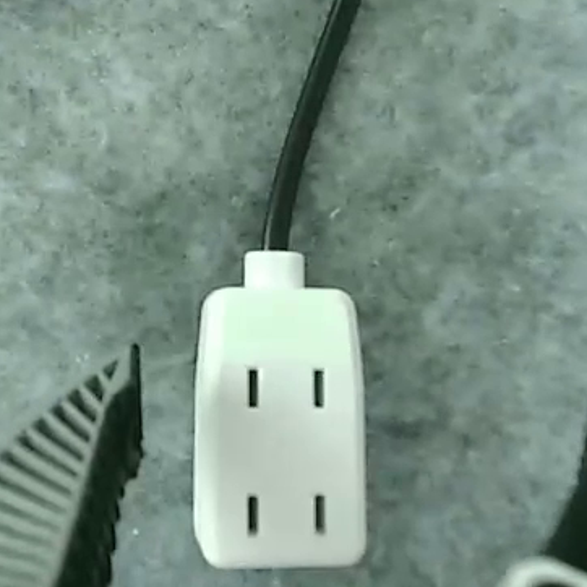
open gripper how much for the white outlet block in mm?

28 mm

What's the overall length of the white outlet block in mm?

52 mm

